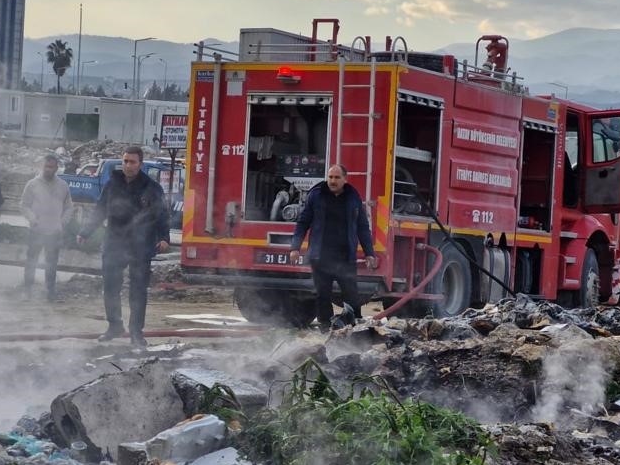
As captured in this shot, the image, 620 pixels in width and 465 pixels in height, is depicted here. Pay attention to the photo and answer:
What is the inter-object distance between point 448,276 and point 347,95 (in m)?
2.53

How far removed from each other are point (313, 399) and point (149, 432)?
101cm

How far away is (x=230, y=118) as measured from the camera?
12988 mm

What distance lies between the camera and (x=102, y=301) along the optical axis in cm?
1563

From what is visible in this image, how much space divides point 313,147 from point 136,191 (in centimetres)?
259

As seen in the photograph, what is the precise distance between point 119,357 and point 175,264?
9.88 meters

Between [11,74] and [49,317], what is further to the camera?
[49,317]

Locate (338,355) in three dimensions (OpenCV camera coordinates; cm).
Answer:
(23, 101, 975)

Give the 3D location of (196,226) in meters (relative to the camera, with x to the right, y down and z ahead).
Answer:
(-1.23, -0.06, 12.99)

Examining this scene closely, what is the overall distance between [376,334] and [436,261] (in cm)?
299

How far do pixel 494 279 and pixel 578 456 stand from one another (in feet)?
22.3

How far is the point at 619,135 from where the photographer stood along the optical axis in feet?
51.7

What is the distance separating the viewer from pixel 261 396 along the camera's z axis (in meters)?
6.76

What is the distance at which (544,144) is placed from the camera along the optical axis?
1527 centimetres

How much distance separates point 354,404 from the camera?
231 inches

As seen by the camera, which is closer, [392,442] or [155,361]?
[392,442]

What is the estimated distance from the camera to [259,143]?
1301cm

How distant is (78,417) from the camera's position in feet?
21.2

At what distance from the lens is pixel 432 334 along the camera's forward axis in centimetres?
1029

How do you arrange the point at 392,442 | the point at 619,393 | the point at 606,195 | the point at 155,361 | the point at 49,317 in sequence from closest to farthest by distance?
1. the point at 392,442
2. the point at 155,361
3. the point at 619,393
4. the point at 49,317
5. the point at 606,195

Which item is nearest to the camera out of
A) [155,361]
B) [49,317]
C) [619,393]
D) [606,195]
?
[155,361]

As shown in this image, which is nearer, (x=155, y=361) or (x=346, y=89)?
(x=155, y=361)

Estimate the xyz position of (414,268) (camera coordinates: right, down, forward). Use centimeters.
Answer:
(113, 39, 1276)
